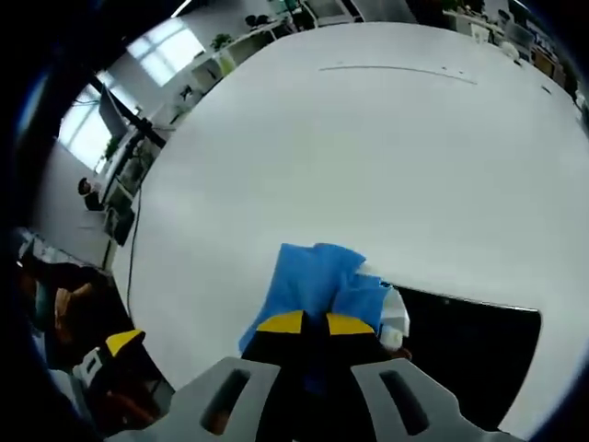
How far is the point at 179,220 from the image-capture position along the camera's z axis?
0.25 meters

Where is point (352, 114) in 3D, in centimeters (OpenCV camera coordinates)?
(5.7, -13.6, 20.7)

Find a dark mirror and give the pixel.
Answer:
(469, 354)

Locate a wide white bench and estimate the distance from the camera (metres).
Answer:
(367, 139), 0.184 metres

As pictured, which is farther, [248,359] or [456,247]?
[456,247]

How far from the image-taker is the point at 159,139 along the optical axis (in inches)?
23.43

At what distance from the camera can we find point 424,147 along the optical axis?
15.7cm

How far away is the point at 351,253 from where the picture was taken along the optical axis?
11.8 cm

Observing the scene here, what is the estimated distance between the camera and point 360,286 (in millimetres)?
110

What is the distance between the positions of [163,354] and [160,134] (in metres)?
0.84

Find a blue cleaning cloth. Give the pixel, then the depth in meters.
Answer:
(318, 281), 0.111 meters

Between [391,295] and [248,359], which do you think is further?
[391,295]

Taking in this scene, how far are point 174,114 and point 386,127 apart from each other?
16.321 ft

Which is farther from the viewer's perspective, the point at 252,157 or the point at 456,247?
the point at 252,157

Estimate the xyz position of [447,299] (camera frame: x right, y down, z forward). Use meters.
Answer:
(0.099, 0.052, 0.102)

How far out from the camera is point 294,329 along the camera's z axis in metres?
0.09

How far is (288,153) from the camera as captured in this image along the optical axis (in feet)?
0.70

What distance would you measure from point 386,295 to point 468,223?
98 mm

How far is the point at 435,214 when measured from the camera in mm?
132
